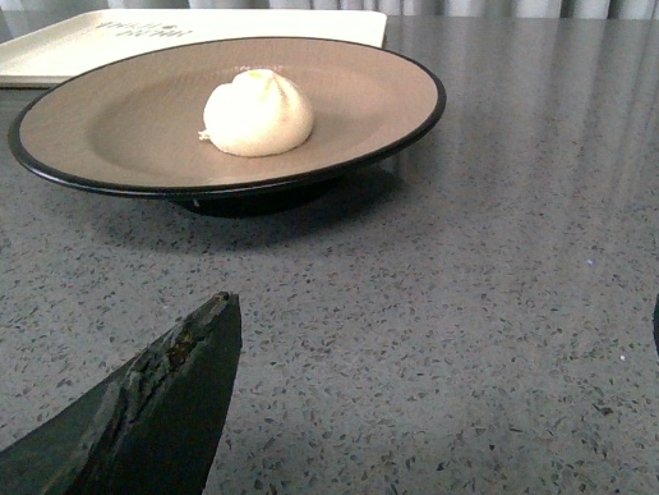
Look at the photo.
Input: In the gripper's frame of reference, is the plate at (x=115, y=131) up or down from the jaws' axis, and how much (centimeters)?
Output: Move the gripper 4.1 cm down.
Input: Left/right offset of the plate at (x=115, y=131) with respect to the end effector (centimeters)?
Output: Close to 16.5 cm to the left.
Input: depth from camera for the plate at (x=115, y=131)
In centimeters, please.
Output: The depth is 28.3 cm.
